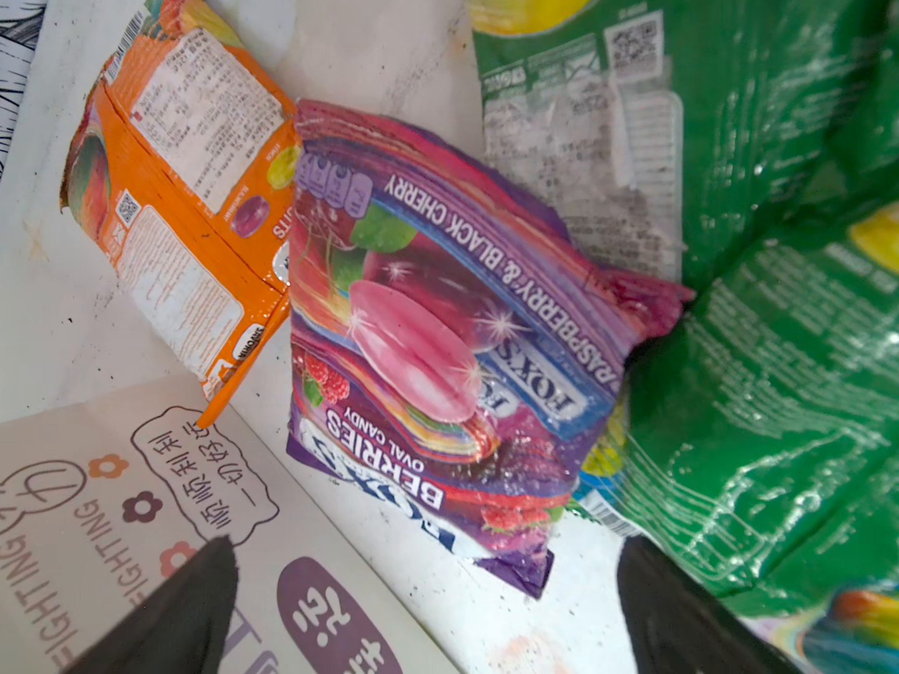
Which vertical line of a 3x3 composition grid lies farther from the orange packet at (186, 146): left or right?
Right
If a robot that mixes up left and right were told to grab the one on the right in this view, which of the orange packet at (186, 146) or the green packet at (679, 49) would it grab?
The orange packet
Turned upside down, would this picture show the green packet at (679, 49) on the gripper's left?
Yes
